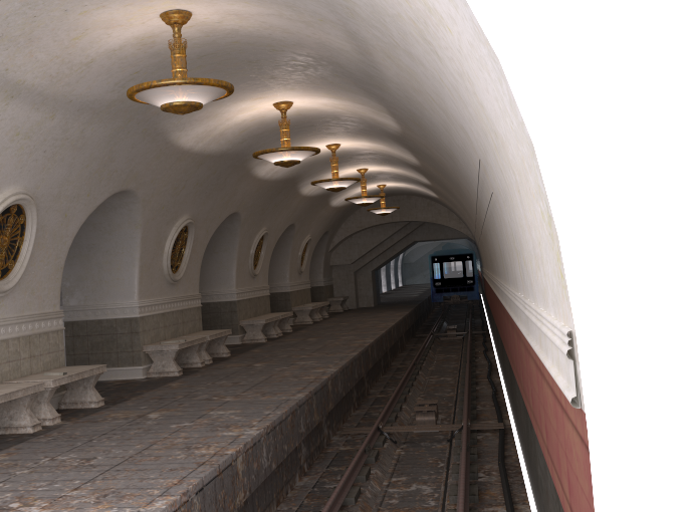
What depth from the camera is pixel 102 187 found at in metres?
11.7

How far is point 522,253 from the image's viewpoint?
5.30 metres

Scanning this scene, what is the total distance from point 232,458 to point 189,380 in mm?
5822

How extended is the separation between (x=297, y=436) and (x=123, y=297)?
5010 millimetres

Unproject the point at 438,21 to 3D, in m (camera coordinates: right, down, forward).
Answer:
(0.45, -1.09, 4.14)

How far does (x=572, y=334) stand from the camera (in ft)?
10.3

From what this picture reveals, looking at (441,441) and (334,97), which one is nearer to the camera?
(334,97)

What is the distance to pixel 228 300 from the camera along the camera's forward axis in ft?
65.6

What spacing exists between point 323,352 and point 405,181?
10.2 metres

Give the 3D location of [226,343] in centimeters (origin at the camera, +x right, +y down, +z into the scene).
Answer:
(-259, 198, 2000)

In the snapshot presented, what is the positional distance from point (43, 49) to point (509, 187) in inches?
199

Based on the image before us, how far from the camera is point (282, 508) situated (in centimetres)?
968

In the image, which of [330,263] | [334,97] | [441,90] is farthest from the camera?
[330,263]

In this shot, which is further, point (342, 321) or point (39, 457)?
point (342, 321)

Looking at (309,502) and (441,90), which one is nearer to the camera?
(441,90)

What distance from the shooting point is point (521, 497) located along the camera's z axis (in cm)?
962

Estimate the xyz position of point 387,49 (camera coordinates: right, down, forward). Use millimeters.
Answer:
(364, -1645, 7083)

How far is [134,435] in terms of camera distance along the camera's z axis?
28.9 ft

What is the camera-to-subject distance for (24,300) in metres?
10.4

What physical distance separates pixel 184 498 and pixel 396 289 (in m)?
51.4

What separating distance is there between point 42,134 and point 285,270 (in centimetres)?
1666

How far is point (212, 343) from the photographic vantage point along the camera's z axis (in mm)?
17020

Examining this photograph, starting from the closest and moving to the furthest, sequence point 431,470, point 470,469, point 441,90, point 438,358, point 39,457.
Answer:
1. point 441,90
2. point 39,457
3. point 470,469
4. point 431,470
5. point 438,358
